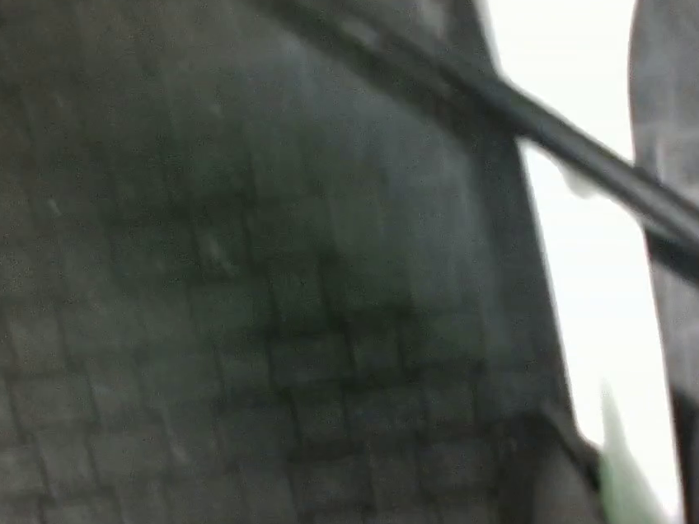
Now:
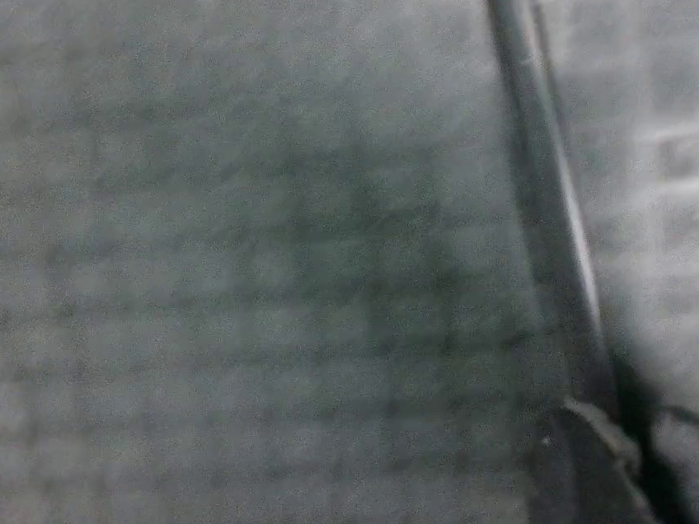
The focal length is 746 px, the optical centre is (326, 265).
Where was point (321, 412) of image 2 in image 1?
out of view
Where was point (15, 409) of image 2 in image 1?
out of view
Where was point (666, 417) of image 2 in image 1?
on the gripper
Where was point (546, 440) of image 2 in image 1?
on the gripper
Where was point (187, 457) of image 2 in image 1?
out of view
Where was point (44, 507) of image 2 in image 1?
out of view
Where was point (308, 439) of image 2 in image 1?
out of view
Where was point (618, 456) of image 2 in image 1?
on the gripper
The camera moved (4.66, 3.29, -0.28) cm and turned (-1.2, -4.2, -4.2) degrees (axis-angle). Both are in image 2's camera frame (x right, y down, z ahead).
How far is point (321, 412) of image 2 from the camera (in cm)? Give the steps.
In image 1: out of view, so can't triangulate
Depth by eye ≈ 13.4 cm
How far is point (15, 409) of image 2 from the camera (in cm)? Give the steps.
In image 1: out of view, so can't triangulate
Depth by eye ≈ 13.8 cm
